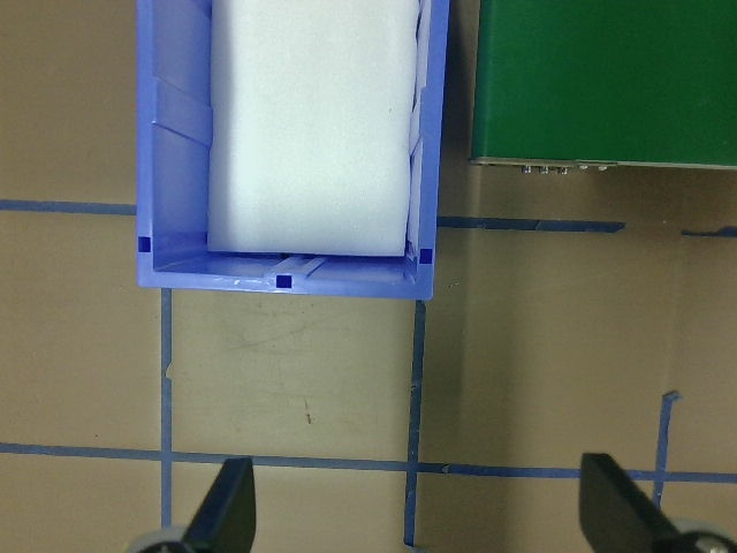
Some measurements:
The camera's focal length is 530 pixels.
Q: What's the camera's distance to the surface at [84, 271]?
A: 19.8 inches
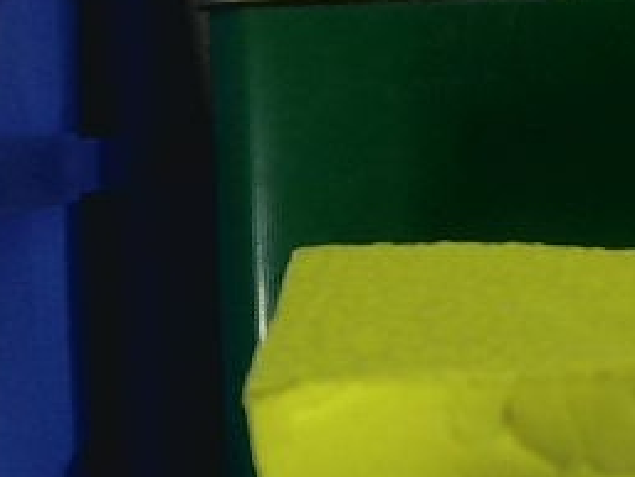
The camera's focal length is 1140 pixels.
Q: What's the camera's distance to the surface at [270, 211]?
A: 10.3 inches
